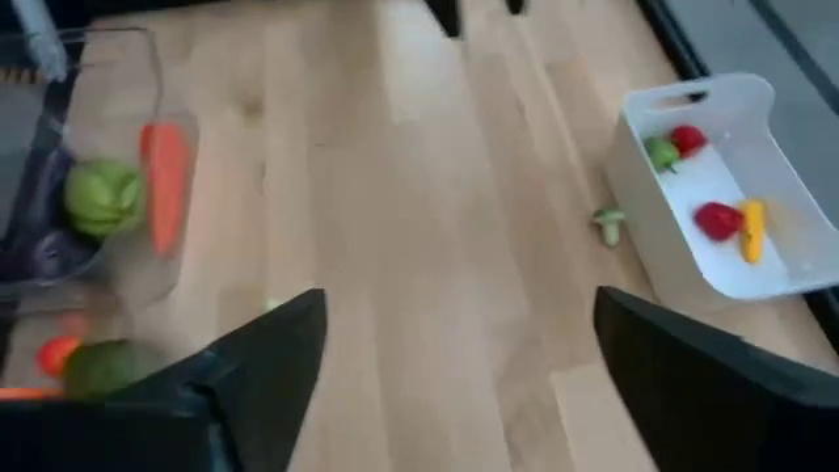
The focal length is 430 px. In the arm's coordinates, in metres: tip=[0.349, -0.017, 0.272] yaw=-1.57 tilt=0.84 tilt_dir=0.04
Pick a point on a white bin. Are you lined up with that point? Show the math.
White bin: pixel (703, 279)
Spot straight below the gripper: (446, 414)
Gap right in the picture ≈ 0.190 m
Gap up in the picture ≈ 0.083 m
Picture right, in the arm's axes = (cos(yaw), sin(yaw)) = (cos(-1.57), sin(-1.57)) = (0.001, -1.000)
Picture up, in the arm's axes = (-sin(yaw), cos(yaw)) = (1.000, 0.001)
Move = gap right · picture right + gap up · picture up = 0.190 · (0.001, -1.000) + 0.083 · (1.000, 0.001) = (0.083, -0.190) m
New position = tip + move = (0.349, -0.017) + (0.083, -0.190) = (0.432, -0.207) m
Distance to move = √(0.083² + (-0.190)²) = 0.207 m
Lined up (within 0.02 m)? 0.207 ≥ 0.02, so no
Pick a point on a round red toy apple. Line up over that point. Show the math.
Round red toy apple: pixel (688, 139)
Spot straight below the gripper: (446, 414)
Gap right in the picture ≈ 0.247 m
Gap up in the picture ≈ 0.249 m
Picture right, in the arm's axes = (cos(yaw), sin(yaw)) = (cos(-1.57), sin(-1.57)) = (0.001, -1.000)
Picture up, in the arm's axes = (-sin(yaw), cos(yaw)) = (1.000, 0.001)
Move = gap right · picture right + gap up · picture up = 0.247 · (0.001, -1.000) + 0.249 · (1.000, 0.001) = (0.249, -0.247) m
New position = tip + move = (0.349, -0.017) + (0.249, -0.247) = (0.598, -0.264) m
Distance to move = √(0.249² + (-0.247)²) = 0.351 m
Lined up before the move (within 0.02 m)? 0.351 ≥ 0.02, so no
